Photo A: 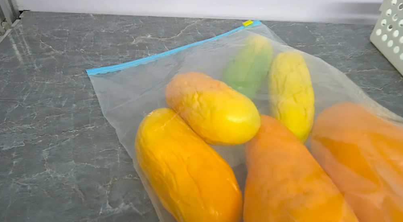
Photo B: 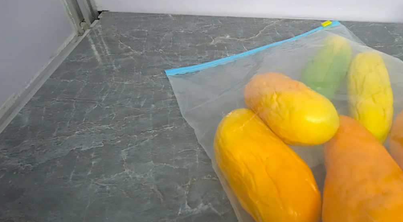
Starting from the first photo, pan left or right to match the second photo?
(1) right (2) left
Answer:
2
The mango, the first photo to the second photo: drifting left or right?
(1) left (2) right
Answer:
2
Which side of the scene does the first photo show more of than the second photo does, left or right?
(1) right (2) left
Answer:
1
